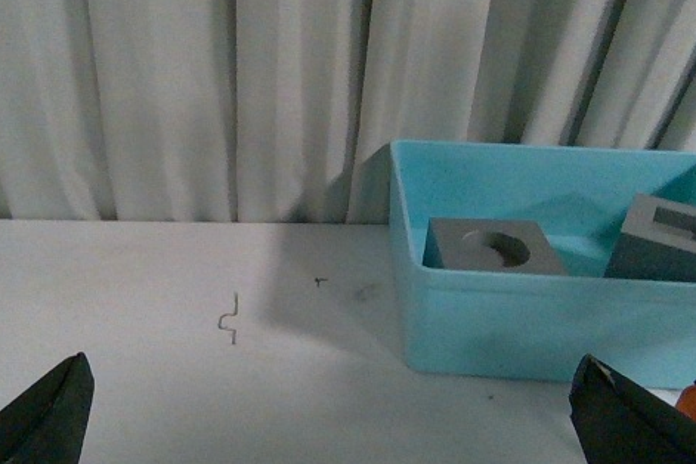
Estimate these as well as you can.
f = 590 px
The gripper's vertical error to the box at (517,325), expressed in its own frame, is 19 cm down.
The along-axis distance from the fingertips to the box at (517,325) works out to 25 cm.
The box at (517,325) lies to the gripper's right.
